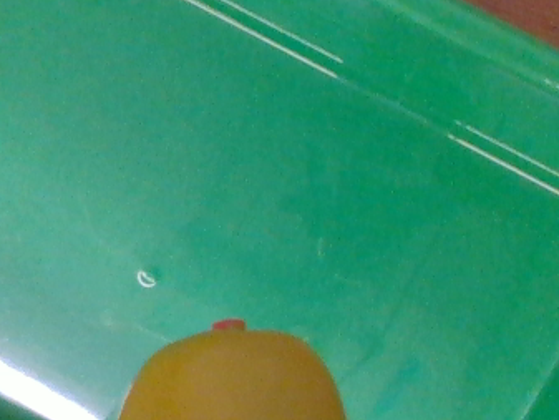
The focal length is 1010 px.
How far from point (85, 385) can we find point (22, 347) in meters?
0.033

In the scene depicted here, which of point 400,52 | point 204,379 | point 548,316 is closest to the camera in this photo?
point 204,379

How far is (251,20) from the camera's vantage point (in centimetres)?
43.2

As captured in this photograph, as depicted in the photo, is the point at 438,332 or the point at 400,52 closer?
the point at 400,52

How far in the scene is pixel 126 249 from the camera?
0.447 meters

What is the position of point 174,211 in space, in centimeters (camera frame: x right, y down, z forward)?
(-4.6, 0.1, 44.3)

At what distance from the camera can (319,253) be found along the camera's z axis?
1.438ft

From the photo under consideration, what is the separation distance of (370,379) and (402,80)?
0.129 meters

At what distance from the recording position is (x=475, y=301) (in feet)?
1.420

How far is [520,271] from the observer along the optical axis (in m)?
0.429

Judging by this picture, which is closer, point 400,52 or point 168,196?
point 400,52

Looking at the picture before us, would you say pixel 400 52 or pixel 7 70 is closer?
pixel 400 52

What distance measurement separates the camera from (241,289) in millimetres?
443

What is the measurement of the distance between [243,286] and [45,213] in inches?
3.70

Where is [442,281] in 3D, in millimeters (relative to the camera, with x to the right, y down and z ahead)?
(69, 31, 434)

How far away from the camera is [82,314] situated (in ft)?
1.480

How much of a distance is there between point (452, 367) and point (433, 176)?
8.3 centimetres

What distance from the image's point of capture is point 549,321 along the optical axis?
0.431 metres

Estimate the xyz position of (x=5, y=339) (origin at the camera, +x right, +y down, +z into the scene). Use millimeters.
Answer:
(-124, 59, 455)

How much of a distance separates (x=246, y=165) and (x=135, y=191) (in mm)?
51

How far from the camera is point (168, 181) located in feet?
1.449

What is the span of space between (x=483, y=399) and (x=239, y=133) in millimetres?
155

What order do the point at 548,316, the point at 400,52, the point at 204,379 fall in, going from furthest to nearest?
the point at 548,316, the point at 400,52, the point at 204,379
